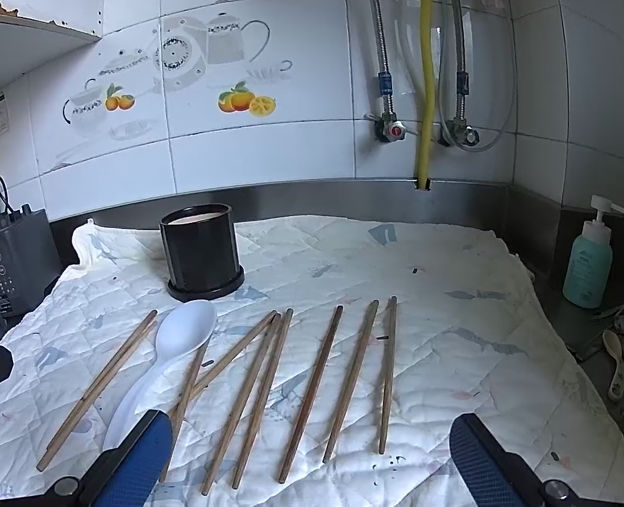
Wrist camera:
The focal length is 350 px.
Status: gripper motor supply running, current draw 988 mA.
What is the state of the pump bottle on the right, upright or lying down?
Upright

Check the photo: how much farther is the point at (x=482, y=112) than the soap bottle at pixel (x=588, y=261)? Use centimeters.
19.6 cm.

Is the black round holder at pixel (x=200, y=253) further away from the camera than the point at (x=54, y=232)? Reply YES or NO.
NO.

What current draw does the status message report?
988 mA

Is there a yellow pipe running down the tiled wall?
Yes, a yellow pipe runs down the tiled wall.

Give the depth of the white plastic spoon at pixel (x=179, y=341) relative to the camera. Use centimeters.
35.8 cm.

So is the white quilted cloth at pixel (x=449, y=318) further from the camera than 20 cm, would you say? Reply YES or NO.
YES.

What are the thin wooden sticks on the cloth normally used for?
Picking up and eating food

